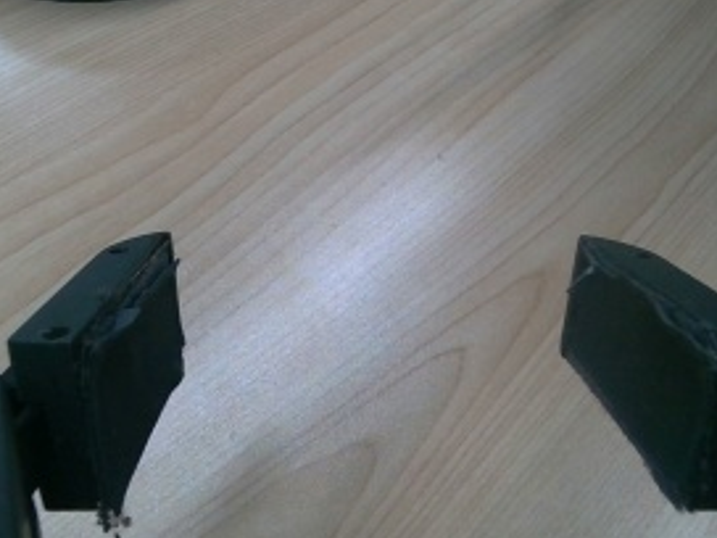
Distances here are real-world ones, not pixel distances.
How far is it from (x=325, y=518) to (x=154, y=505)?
44mm

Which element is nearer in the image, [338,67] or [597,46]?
[338,67]

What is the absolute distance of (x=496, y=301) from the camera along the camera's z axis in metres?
0.181

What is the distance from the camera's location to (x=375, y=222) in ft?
0.623

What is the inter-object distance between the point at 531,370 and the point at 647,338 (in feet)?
0.289

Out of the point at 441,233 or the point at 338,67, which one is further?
the point at 338,67

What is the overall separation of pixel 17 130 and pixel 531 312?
7.18 inches

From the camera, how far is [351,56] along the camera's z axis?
22.6cm

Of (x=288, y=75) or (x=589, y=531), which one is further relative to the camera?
(x=288, y=75)

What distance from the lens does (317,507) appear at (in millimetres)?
146

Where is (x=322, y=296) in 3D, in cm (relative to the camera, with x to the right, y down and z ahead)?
(-1.1, 0.9, 17.5)

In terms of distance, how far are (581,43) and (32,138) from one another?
217 millimetres

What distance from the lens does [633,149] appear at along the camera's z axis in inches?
8.59

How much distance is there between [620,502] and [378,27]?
192 millimetres

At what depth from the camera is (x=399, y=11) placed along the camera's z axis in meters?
0.242

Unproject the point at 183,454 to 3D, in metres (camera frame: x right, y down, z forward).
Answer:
(-0.046, 0.049, 0.149)

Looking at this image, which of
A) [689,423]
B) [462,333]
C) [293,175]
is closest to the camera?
[689,423]

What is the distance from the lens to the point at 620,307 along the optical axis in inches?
3.57

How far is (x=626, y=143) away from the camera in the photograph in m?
0.219

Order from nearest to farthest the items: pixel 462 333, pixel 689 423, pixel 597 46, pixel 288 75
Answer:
1. pixel 689 423
2. pixel 462 333
3. pixel 288 75
4. pixel 597 46

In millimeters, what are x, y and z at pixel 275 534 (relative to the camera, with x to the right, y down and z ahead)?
(-21, 67, 142)

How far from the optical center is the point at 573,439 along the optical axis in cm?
16.2

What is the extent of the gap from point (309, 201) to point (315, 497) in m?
0.093
